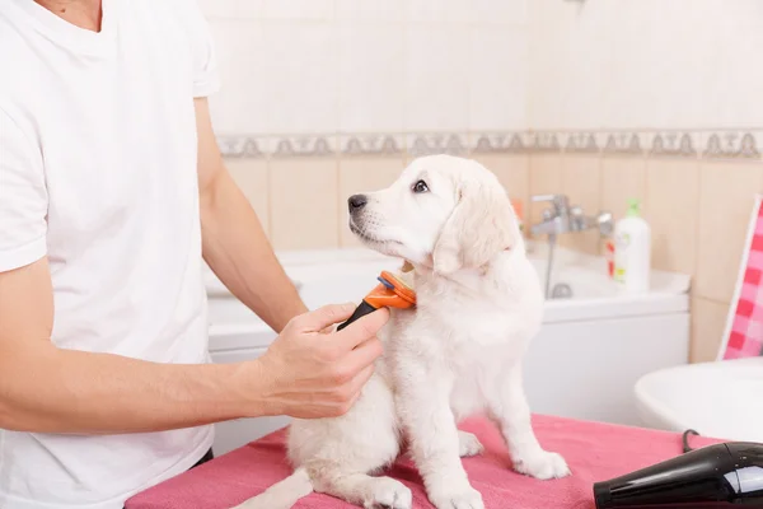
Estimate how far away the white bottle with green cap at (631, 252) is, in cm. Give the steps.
Edge pixels: (631, 200), (631, 292)
Physical size ≈ 24.2 cm
Apparent size = 292 − 200 = 92 px
Focal length ≈ 830 px
Depth = focal length × physical size ÷ apparent size = 830 × 24.2 ÷ 92 = 218.3 cm
